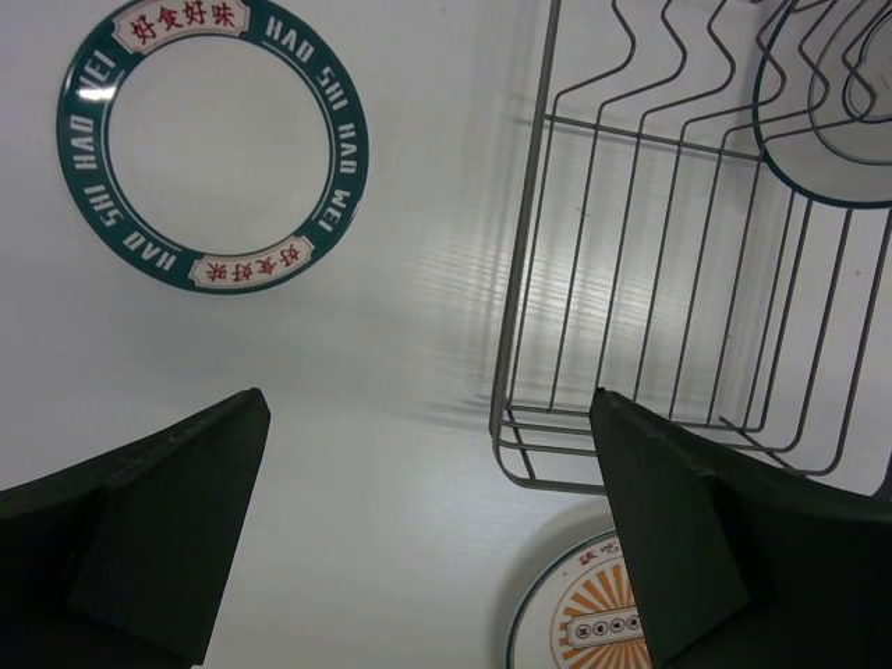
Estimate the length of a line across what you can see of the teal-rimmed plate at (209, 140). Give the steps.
True span ≈ 18.2 cm
Edges: (57, 147), (367, 147)
Span in pixels = 367 − 57 = 310 px
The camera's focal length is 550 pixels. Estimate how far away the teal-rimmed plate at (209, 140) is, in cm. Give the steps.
Distance from the camera = focal length × true span ÷ span in pixels = 550 × 18.2 ÷ 310 = 32.3 cm
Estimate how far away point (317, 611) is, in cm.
39.3
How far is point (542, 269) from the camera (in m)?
0.38
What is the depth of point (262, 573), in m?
0.38
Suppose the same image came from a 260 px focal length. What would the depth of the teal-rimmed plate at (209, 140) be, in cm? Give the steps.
Distance from the camera = focal length × true span ÷ span in pixels = 260 × 18.2 ÷ 310 = 15.3 cm
